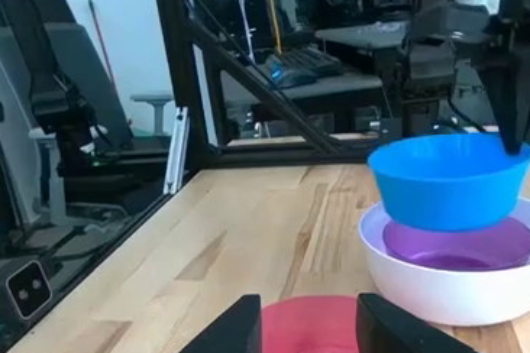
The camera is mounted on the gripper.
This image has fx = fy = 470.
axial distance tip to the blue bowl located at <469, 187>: 21.1 centimeters
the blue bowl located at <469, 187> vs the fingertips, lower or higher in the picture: higher
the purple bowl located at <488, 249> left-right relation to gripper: right
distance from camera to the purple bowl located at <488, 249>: 42.6 centimeters
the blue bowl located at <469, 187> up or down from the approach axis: down
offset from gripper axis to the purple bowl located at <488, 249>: right 18.9 centimeters, then down 10.8 centimeters
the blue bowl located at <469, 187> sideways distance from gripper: right 12.5 centimeters
